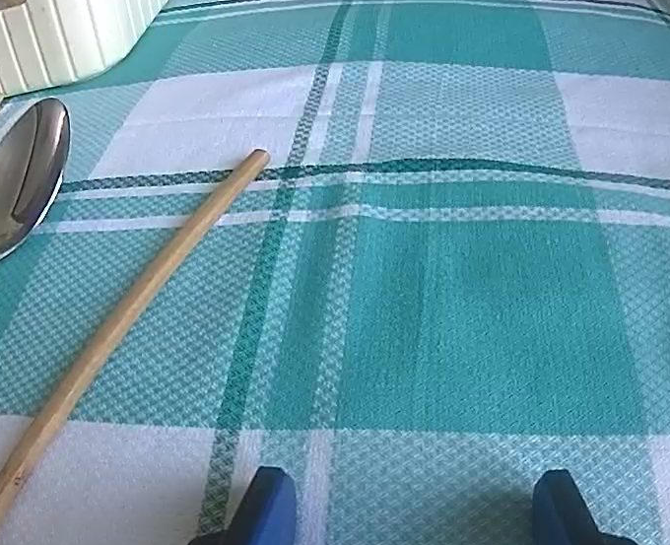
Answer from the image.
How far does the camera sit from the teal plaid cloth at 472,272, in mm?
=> 162 mm
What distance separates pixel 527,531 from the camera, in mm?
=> 111 mm
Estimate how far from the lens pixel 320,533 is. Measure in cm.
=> 11.6 cm
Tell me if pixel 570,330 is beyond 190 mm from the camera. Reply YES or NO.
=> NO
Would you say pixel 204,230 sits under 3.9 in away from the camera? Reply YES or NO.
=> NO
